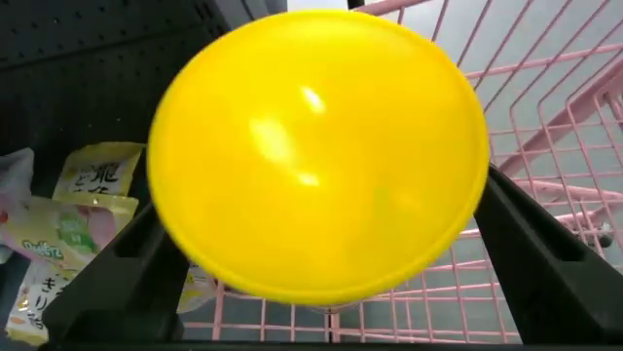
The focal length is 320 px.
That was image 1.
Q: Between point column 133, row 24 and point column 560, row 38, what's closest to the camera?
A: point column 133, row 24
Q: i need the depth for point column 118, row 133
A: 45.8 cm
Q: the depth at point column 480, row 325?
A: 71.0 cm
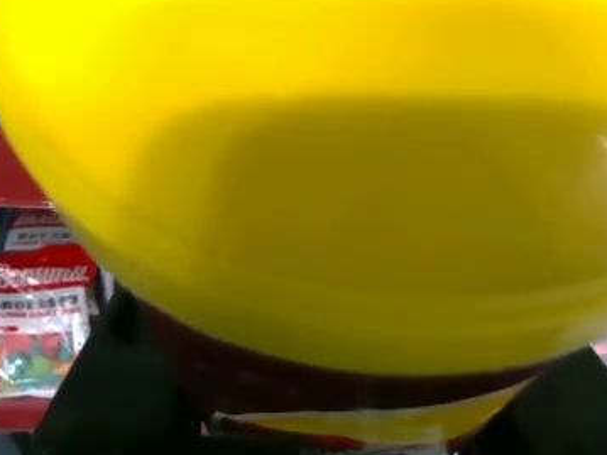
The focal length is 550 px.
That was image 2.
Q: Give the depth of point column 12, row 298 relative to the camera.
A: 60.2 cm
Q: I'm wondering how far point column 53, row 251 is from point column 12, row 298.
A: 6.8 cm
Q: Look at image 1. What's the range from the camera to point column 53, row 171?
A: 51.1 cm
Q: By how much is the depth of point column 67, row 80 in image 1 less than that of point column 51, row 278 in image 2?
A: 24.4 cm
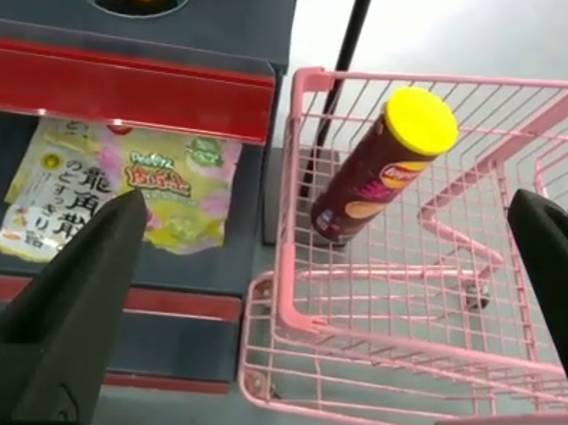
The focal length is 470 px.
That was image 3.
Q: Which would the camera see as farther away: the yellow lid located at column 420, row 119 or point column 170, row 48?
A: the yellow lid located at column 420, row 119
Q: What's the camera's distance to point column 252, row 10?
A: 27.0 cm
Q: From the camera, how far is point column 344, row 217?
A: 52.1 cm
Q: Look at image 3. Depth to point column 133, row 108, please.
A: 26.5 cm
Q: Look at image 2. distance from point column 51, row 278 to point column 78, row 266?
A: 3.1 cm
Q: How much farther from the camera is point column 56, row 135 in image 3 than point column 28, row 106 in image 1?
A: 25.6 cm
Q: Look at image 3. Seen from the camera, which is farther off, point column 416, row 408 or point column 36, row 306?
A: point column 416, row 408
